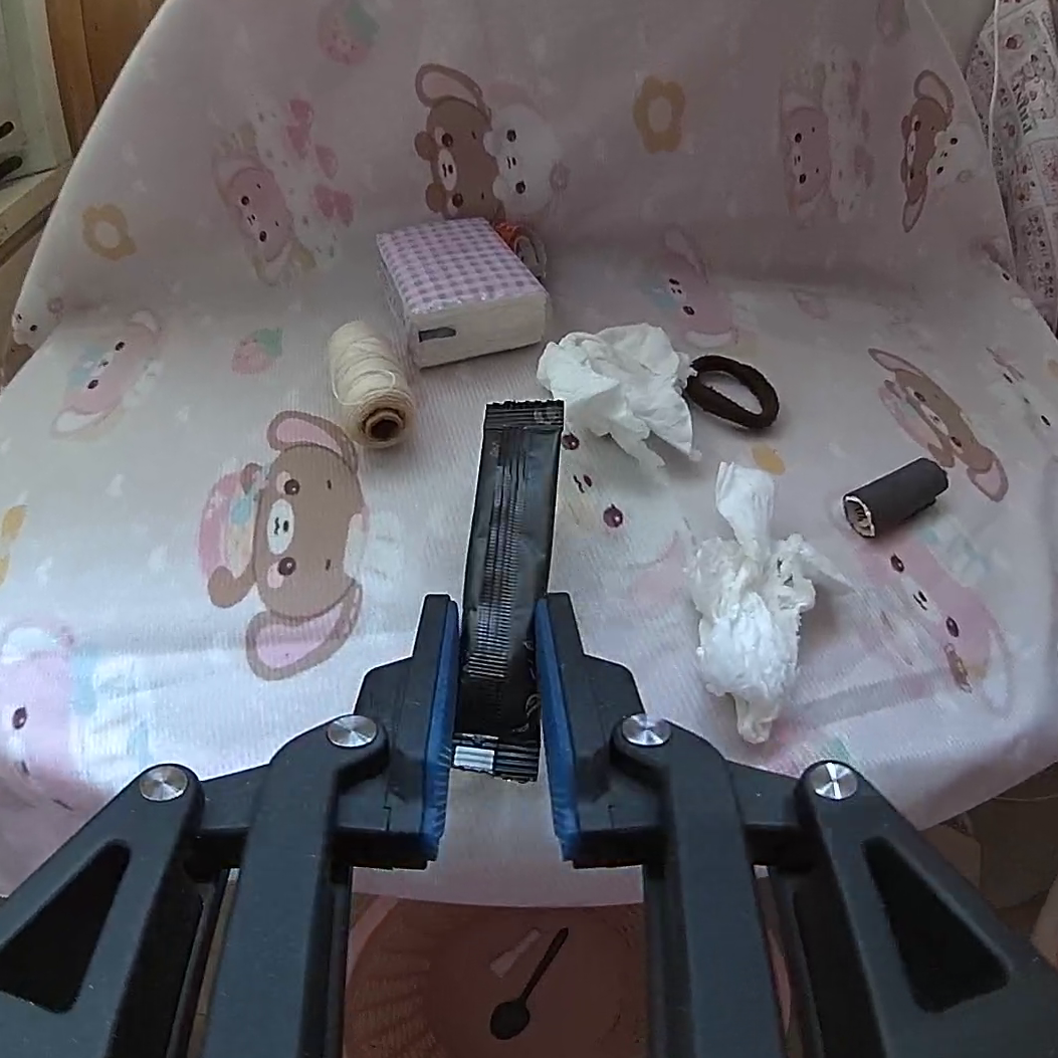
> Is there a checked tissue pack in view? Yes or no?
Yes
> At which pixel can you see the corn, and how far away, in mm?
No corn visible
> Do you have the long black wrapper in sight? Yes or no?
Yes
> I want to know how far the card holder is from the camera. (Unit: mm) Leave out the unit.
Not in this picture
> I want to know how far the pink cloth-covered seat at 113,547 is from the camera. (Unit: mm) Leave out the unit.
165
